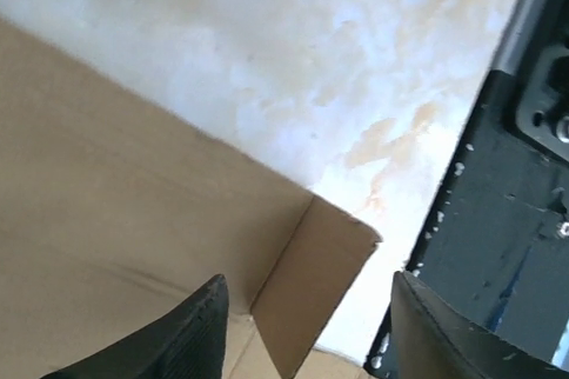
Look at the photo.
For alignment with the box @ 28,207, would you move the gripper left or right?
Left
